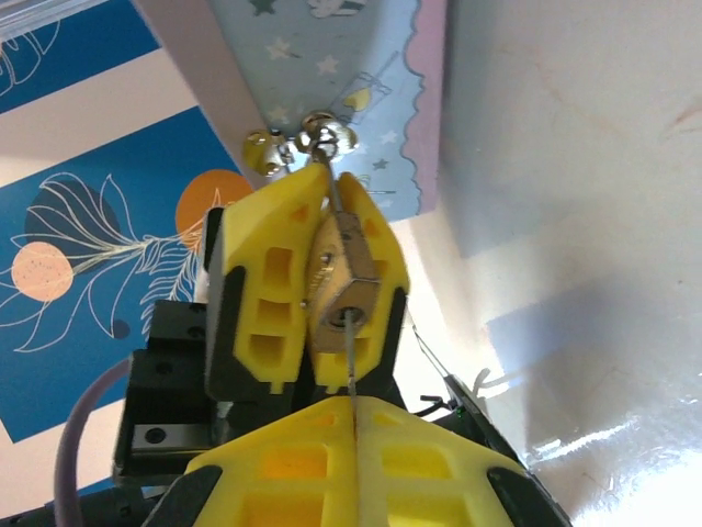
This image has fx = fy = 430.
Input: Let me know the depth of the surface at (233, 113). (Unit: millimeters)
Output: The camera is 138 mm from the surface at (233, 113).
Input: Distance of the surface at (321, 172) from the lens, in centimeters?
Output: Roughly 12.1 cm from the viewpoint.
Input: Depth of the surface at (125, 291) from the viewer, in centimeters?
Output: Close to 75.0 cm.
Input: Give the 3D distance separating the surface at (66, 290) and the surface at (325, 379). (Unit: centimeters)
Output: approx 78.3 cm
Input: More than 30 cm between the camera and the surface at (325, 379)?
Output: no
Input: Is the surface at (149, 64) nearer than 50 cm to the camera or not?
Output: no
